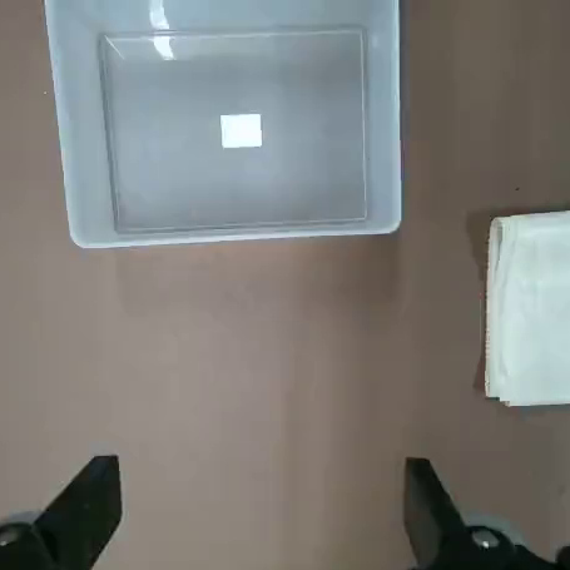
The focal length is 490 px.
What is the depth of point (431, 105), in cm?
55.6
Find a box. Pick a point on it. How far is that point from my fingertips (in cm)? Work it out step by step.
Where the fingertips would meet: at (265, 465), depth ≈ 15.6 cm
Box: at (228, 224), depth ≈ 57.2 cm
Ahead = object depth - fingertip depth = 57.2 - 15.6 = 41.6 cm
Right of the fingertips ≈ -6.6 cm
Down from the fingertips ≈ -14.8 cm
Distance = √(ahead² + right² + down²) = √(41.6² + (-6.6)² + (-14.8)²) = 44.6 cm
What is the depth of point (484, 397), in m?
0.61
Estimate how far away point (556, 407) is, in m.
0.62
